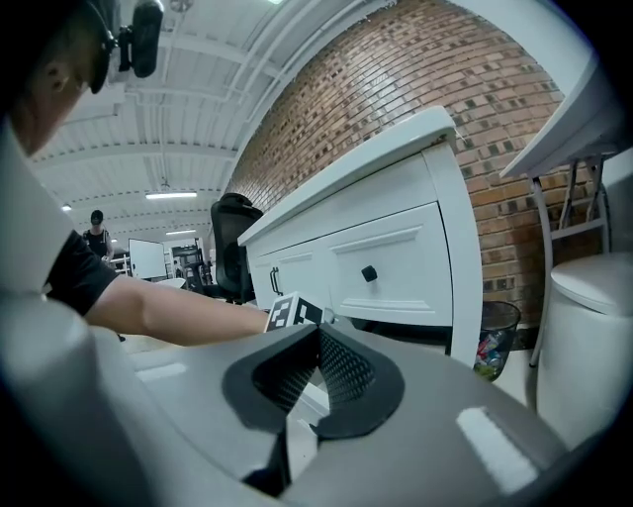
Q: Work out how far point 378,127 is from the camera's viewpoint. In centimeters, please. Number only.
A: 61.7
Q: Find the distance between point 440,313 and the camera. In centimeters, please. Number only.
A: 21.0
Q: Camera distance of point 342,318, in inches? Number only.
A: 15.8
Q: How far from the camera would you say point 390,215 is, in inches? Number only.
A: 10.4
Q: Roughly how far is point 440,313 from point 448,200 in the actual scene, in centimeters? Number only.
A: 19.2
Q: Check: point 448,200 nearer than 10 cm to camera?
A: Nope.
